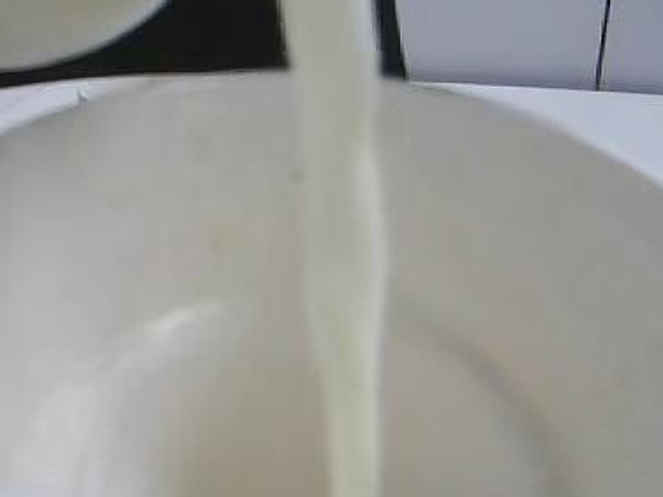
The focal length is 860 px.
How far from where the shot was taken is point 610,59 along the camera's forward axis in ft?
2.07

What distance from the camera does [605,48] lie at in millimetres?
630

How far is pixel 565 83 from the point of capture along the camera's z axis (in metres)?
0.65

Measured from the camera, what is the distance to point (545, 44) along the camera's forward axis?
644 millimetres

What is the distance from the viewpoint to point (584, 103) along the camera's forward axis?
59.9 cm

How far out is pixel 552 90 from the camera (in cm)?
63.1

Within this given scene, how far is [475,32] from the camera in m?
0.66
